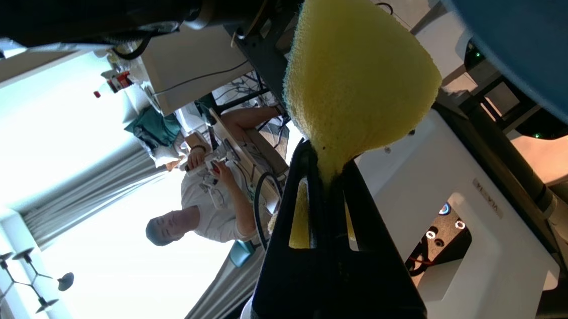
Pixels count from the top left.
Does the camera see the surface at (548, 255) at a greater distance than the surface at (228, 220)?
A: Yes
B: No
B
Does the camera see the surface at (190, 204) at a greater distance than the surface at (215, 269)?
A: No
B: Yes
A
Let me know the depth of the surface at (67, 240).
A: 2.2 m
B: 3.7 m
B
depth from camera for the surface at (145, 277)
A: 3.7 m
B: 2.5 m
A
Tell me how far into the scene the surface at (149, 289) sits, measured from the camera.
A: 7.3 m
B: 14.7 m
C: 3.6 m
C
